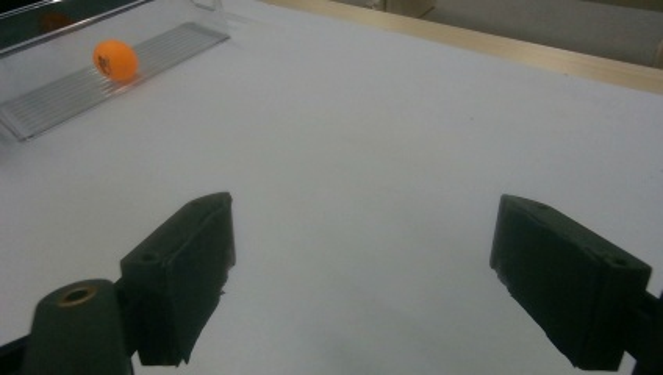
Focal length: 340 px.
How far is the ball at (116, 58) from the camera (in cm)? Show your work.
Physical size: about 3.9 cm
Opposite edges: (106, 76), (125, 44)
Size in the image = sqrt((125 - 106)^2 + (76 - 44)^2) = 37 px
Distance = focal length * physical size / size in the image = 340 * 3.9 / 37 = 35.8 cm
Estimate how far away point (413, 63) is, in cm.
35.9
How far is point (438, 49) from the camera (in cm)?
37.6
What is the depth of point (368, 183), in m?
0.250
